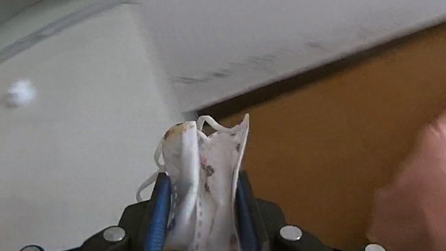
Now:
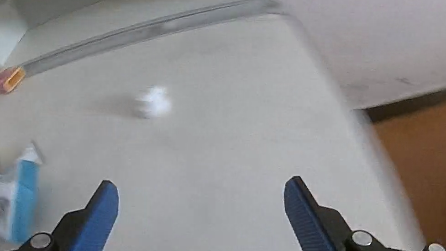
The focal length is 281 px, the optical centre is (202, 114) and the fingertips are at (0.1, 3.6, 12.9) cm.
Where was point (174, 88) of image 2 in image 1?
[38, 81]
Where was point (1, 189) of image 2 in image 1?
out of view
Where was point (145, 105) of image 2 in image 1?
[13, 96]
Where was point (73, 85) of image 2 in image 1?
out of view
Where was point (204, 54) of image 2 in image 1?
[65, 49]
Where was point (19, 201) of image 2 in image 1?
out of view
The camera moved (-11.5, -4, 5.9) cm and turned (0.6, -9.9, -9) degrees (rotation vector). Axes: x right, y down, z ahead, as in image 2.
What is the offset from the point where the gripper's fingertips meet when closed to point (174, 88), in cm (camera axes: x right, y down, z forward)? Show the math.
Match in image 1: (38, 81)
Lens distortion: too large to triangulate
Depth by eye ≈ 28.2 cm
Right of the camera = (x - centre x) × depth / focal length = (174 - 202) × 28.2 / 281 = -2.8 cm
Down from the camera = (y - centre y) × depth / focal length = (88 - 114) × 28.2 / 281 = -2.6 cm
From the fingertips = (right, down, depth) - fingertips = (-2.8, -2.6, 28.2) - (0.1, 3.6, 12.9) = (-2.9, -6.2, 15.3) cm
Would the fingertips close on that exact spot? no
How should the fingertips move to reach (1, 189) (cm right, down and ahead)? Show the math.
Match in image 1: out of view, so can't triangulate
Depth by eye ≈ 18.7 cm
Right of the camera ≈ -17.1 cm
Down from the camera ≈ 6.3 cm
From the fingertips = (right, down, depth) - fingertips = (-17.1, 6.3, 18.7) - (0.1, 3.6, 12.9) = (-17.2, 2.7, 5.8) cm
Would the fingertips close on that exact spot? no
